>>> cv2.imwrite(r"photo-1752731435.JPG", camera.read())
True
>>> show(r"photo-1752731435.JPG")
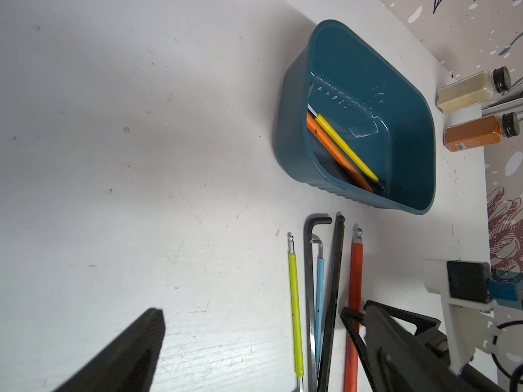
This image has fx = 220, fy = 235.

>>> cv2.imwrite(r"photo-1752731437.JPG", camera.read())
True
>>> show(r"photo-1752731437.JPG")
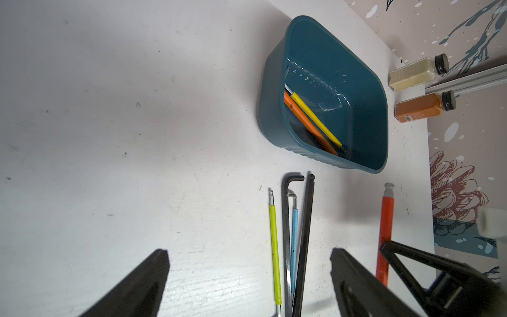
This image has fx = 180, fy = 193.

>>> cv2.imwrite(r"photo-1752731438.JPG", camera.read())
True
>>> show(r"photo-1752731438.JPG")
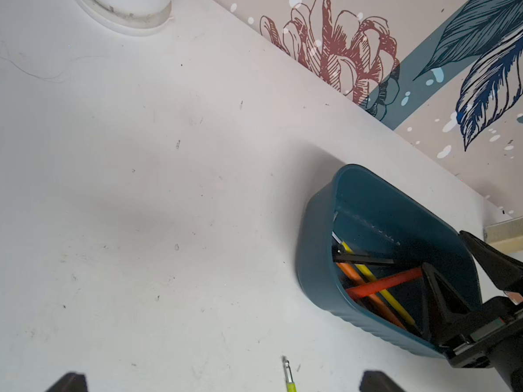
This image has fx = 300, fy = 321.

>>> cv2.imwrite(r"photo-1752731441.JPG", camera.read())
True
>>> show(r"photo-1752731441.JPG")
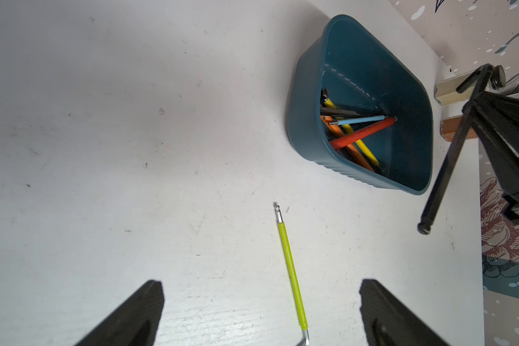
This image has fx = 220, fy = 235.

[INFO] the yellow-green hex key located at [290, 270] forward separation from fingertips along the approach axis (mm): 112
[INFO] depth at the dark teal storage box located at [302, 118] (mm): 234
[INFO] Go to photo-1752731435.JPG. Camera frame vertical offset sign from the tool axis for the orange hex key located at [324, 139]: up
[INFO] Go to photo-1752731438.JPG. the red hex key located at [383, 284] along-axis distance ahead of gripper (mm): 222
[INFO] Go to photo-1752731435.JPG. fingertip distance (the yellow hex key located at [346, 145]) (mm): 245
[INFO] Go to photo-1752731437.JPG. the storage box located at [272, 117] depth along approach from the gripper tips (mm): 147
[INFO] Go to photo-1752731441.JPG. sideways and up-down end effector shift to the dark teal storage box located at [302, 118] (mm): right by 43, then up by 25
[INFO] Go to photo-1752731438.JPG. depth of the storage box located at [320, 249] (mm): 299
